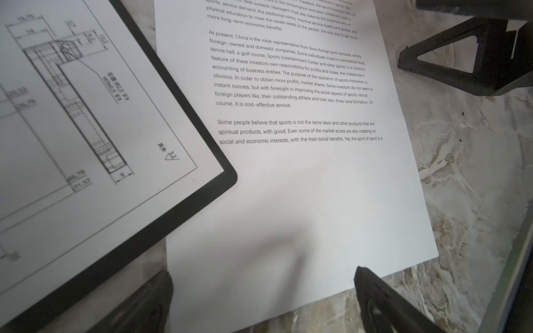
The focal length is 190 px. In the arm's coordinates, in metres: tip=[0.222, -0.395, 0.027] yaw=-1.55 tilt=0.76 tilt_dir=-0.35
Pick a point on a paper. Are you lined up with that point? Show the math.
Paper: pixel (280, 70)
Going straight down, the gripper lands at: (252, 274)
Offset right in the picture ≈ 0.020 m
Offset up in the picture ≈ 0.134 m
Picture right, in the arm's axes = (cos(yaw), sin(yaw)) = (cos(-1.55), sin(-1.55)) = (0.021, -1.000)
Picture up, in the arm's axes = (-sin(yaw), cos(yaw)) = (1.000, 0.021)
Move = offset right * picture right + offset up * picture up = 0.020 * (0.021, -1.000) + 0.134 * (1.000, 0.021) = (0.134, -0.017) m
New position = tip + move = (0.222, -0.395) + (0.134, -0.017) = (0.356, -0.412) m
Length of the move = sqrt(0.134^2 + (-0.017)^2) = 0.135 m
Lined up (within 0.02 m)? 0.135 >= 0.02, so no
